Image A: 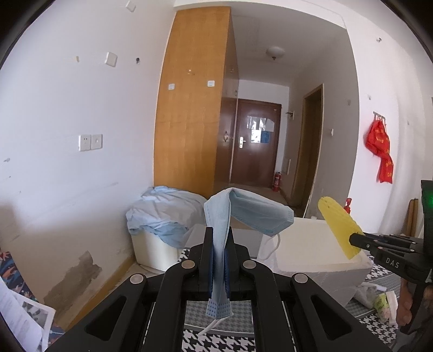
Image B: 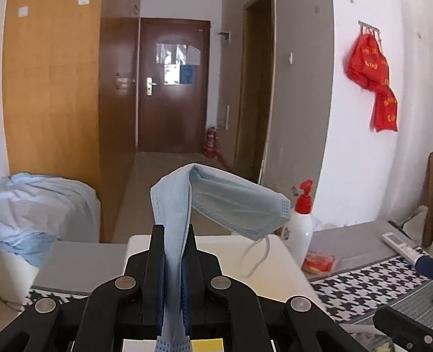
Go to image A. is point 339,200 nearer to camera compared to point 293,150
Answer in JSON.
{"estimate": true}
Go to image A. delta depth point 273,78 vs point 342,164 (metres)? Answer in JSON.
{"estimate_m": 1.60}
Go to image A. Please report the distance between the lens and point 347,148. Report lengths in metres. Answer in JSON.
{"estimate_m": 1.23}
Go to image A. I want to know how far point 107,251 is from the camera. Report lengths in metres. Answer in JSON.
{"estimate_m": 0.91}
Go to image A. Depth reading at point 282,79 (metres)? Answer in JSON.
{"estimate_m": 2.88}
